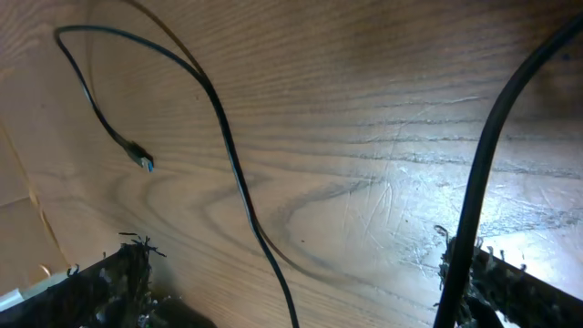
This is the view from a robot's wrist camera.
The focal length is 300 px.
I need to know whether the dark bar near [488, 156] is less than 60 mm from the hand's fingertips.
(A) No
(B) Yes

A

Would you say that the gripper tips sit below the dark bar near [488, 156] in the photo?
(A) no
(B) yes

B

